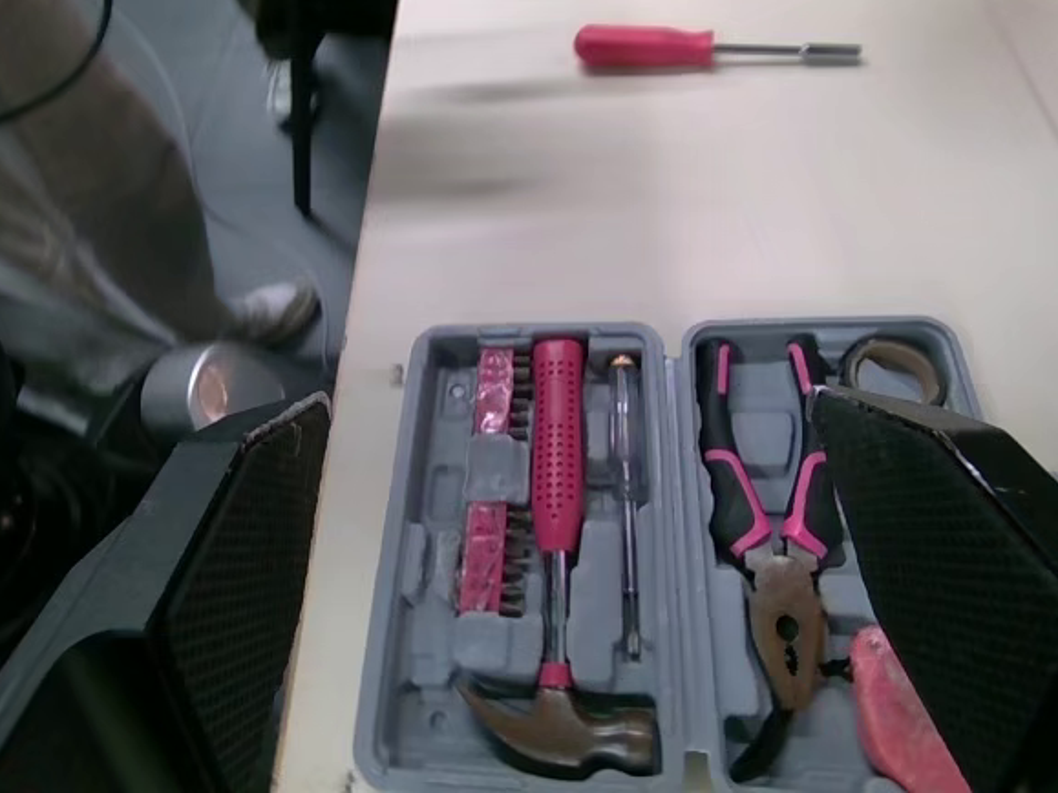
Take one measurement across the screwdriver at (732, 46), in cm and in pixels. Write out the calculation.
Real size ≈ 17.4 cm
Edges: (574, 46), (859, 46)
Size in pixels = 859 - 574 = 285 px
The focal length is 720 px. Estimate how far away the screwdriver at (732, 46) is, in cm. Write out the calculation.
Depth = focal length × real size / size in pixels = 720 × 17.4 / 285 = 44.0 cm
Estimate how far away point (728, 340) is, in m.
0.33
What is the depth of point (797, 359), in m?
0.32
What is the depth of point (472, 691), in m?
0.27
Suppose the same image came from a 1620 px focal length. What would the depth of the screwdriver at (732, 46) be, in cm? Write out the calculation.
Depth = focal length × real size / size in pixels = 1620 × 17.4 / 285 = 98.9 cm
